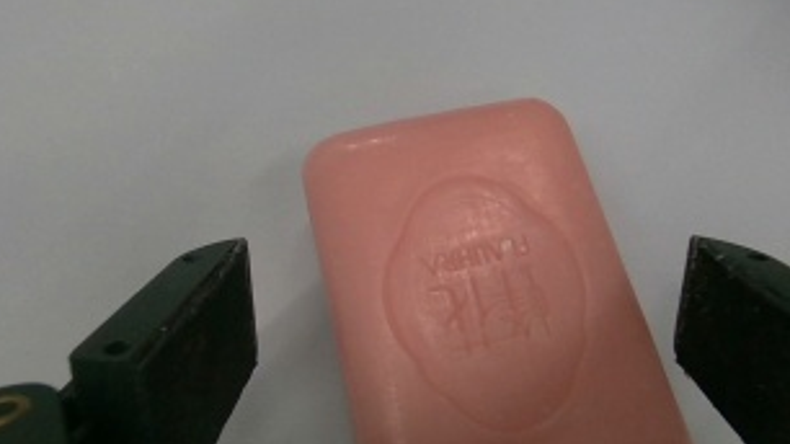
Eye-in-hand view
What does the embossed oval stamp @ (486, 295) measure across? 35 millimeters
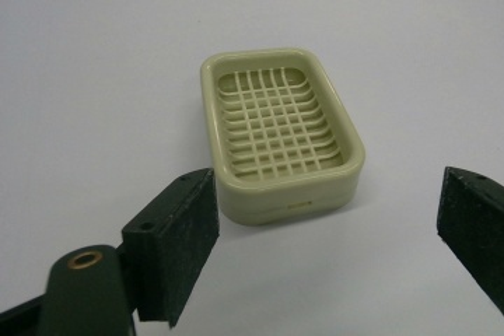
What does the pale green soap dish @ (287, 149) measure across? 84 millimeters
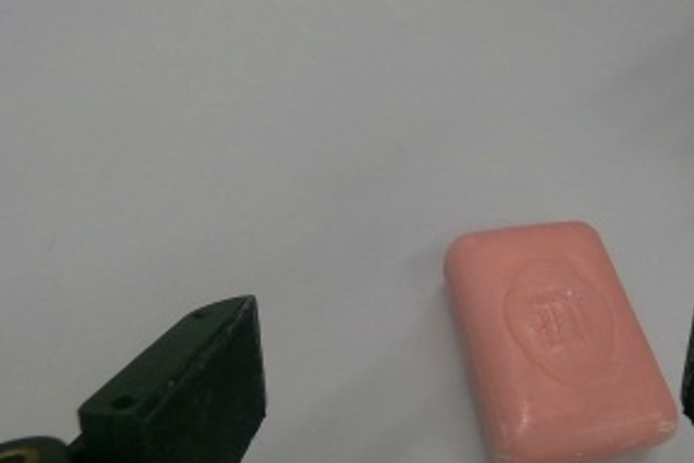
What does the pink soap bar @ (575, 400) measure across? 50 millimeters
